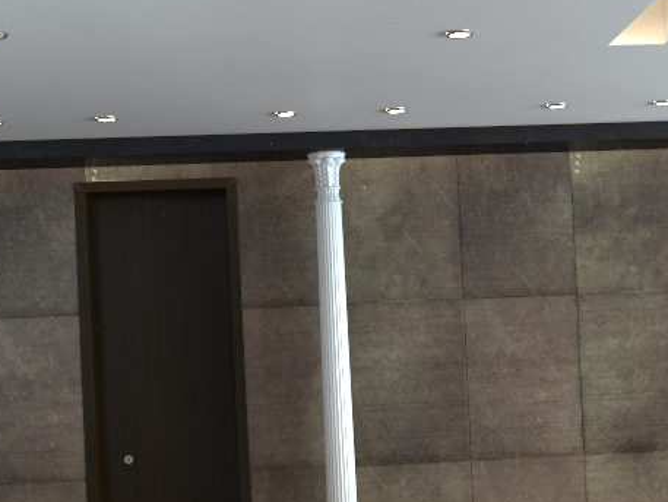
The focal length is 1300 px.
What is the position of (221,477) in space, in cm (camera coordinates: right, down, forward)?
(-71, 143, 812)

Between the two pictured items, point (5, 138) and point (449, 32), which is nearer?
point (449, 32)

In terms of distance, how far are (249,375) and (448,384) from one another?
1233 millimetres

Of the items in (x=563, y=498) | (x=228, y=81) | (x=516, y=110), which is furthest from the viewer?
(x=563, y=498)

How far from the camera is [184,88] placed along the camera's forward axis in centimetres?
640

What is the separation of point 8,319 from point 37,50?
276 cm

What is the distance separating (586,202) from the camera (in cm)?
816

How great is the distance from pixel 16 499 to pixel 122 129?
2337mm

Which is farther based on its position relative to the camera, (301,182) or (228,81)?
(301,182)

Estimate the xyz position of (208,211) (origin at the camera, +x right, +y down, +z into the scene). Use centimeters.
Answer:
(-79, -24, 827)

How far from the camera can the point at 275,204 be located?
26.4ft

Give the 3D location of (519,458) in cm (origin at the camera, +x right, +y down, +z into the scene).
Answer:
(116, 130, 799)

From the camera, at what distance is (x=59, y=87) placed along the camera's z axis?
20.5 feet

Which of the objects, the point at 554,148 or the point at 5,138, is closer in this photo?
the point at 5,138

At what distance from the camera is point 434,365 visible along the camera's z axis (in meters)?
8.01

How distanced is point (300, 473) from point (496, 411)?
1.28 meters

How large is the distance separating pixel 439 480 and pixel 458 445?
0.81 ft

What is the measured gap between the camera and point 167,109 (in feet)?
22.5

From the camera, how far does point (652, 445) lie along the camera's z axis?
804 cm

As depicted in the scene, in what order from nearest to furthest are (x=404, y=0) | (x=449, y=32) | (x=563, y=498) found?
(x=404, y=0) < (x=449, y=32) < (x=563, y=498)

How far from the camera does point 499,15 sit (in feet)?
17.3

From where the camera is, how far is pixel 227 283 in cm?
824

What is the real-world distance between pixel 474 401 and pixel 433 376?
0.30 m
